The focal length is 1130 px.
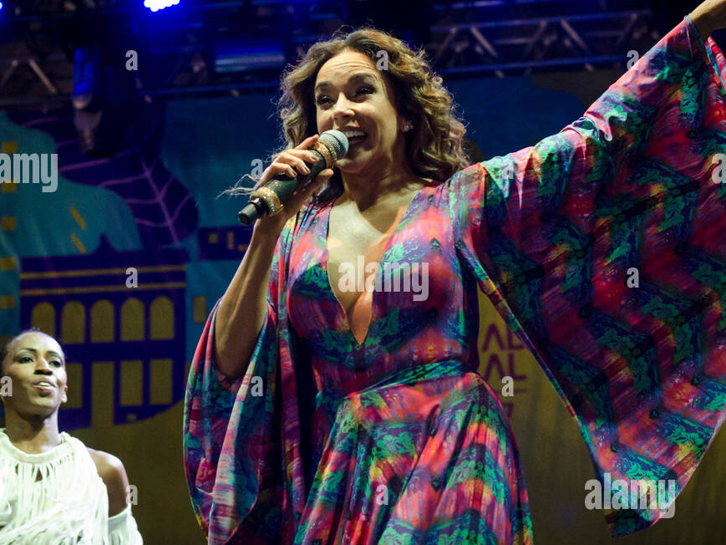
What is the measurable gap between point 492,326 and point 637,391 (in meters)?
3.92

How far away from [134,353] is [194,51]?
5.93 ft

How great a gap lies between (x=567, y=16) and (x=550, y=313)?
4235mm

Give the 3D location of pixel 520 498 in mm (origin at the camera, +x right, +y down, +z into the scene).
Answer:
(318, 458, 2267)

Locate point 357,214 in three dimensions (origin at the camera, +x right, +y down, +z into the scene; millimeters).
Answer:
(-12, -126, 2457)

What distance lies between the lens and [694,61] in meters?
2.46

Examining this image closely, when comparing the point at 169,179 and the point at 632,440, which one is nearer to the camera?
the point at 632,440

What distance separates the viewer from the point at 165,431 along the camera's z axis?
6529 mm

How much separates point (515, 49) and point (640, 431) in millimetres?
4695

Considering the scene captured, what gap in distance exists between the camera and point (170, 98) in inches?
271

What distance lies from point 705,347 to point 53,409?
9.57 feet

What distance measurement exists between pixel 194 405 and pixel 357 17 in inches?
157

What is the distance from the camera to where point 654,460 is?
2.39 m

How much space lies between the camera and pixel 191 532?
6.48 metres

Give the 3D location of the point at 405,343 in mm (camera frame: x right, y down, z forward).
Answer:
(86, 143, 2262)

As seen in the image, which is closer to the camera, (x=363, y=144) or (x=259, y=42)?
(x=363, y=144)

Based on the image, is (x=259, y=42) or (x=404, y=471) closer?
(x=404, y=471)

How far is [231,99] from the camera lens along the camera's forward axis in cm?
685

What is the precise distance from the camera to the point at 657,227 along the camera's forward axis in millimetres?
2526

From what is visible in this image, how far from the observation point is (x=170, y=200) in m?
6.74

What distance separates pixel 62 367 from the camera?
15.6ft
